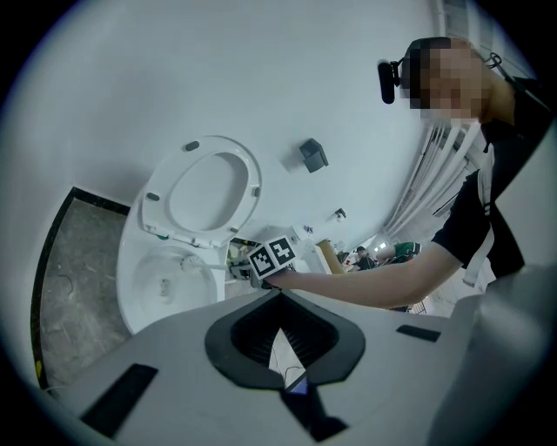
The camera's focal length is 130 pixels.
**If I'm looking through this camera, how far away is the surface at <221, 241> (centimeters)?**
Around 55.6 cm.

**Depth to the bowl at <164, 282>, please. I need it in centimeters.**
Around 49.8 cm.

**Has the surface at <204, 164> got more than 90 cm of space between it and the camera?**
No.

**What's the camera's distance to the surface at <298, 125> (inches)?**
Around 25.2 in.

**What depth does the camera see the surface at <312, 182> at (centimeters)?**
Around 107.3 cm.

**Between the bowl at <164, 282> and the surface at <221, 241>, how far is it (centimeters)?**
Around 38.6 cm.

